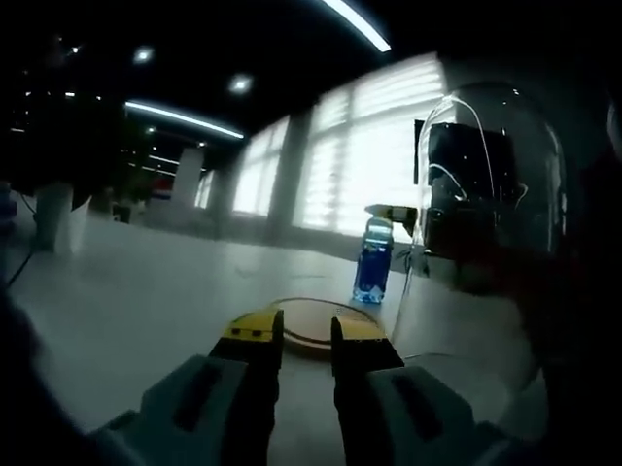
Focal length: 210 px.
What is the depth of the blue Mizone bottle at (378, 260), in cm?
44.0
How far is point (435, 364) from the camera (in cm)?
16.7
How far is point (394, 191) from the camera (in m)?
1.536
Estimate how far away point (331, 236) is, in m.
1.949
